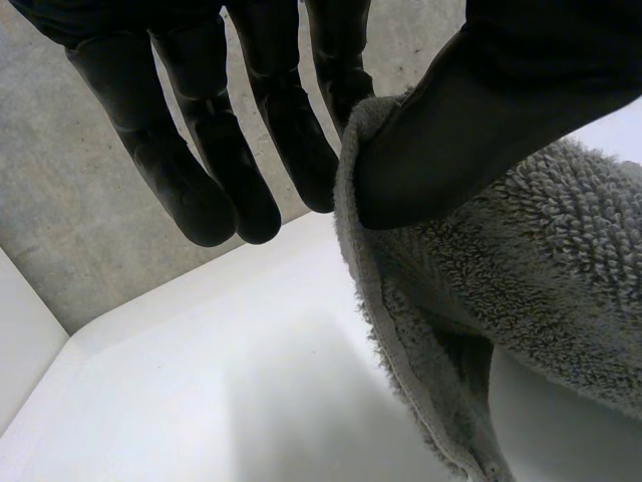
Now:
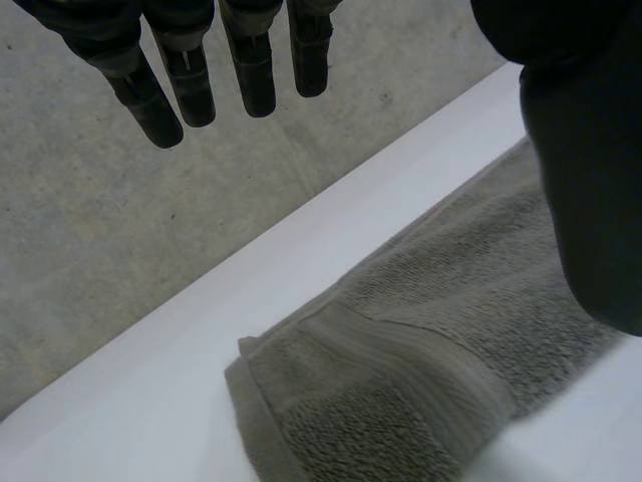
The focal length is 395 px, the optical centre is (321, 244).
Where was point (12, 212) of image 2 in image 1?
[113, 150]
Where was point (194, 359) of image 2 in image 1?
[249, 305]
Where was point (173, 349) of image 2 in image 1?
[231, 294]
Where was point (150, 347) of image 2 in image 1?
[211, 289]
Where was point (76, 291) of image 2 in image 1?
[154, 229]
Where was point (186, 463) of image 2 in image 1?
[235, 386]
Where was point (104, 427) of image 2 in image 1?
[167, 346]
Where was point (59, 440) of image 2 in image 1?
[129, 350]
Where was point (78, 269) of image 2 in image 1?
[159, 209]
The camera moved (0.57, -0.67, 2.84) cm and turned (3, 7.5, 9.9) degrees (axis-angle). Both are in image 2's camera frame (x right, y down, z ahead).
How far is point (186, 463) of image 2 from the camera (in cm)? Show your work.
Same point in image 1: (235, 386)
Lens distortion: small
Corrected for the turn = (235, 386) rotated by (-3, -7.5, -9.9) degrees = (206, 433)
Parallax in y = 433 - 463 = -30 px
Pixels from centre = 433 - 244 = 189 px
Depth = (focal length × move down - pixels from centre × move ahead) / parallax = (395 × (-0.67) - 189 × 2.84) / (-30) = (-264.65 - 536.76) / (-30) = -801.41 / (-30) = 26.7 cm
